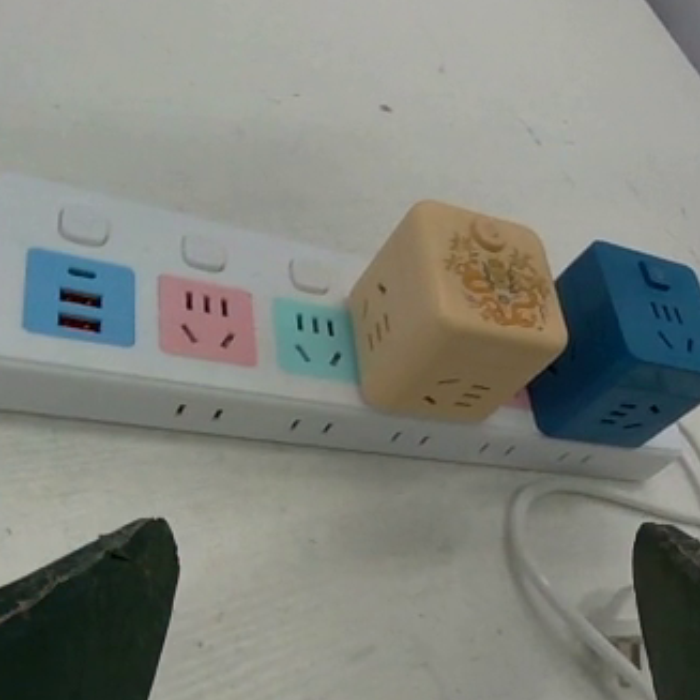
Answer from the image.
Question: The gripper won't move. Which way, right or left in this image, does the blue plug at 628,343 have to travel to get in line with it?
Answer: left

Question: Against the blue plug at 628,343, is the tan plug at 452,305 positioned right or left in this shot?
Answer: left

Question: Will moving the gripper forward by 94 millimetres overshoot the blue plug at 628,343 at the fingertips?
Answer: no

